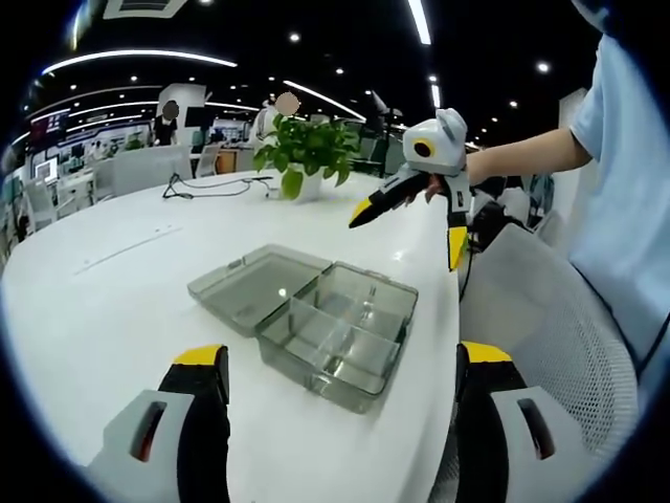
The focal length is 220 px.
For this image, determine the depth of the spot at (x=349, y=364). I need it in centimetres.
20.2
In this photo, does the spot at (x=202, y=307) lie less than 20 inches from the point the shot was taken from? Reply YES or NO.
YES
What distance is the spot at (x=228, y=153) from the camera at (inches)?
134.3
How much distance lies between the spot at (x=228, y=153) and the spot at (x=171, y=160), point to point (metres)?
3.157
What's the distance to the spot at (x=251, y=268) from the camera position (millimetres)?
285
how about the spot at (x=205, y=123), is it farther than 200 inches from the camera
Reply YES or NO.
NO
